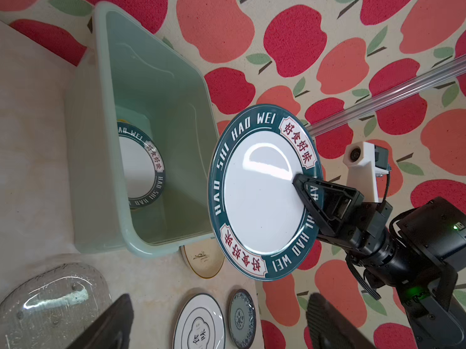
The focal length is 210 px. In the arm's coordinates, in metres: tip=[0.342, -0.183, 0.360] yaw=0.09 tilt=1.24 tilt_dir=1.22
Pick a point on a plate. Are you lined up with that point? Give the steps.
Plate: at (262, 221)
Spot straight below the gripper: (10, 320)
Gap right in the picture ≈ 0.124 m
Gap up in the picture ≈ 0.086 m
Picture right, in the arm's axes = (cos(yaw), sin(yaw)) = (cos(0.09), sin(0.09)) = (0.996, 0.090)
Picture up, in the arm's axes = (-sin(yaw), cos(yaw)) = (-0.090, 0.996)
Move = gap right × picture right + gap up × picture up = 0.124 × (0.996, 0.090) + 0.086 × (-0.090, 0.996) = (0.116, 0.097) m
Target = tip + move = (0.342, -0.183) + (0.116, 0.097) = (0.458, -0.086) m
Length of the move = √(0.116² + 0.097²) = 0.151 m
Lined up (within 0.02 m)? 0.151 ≥ 0.02, so no
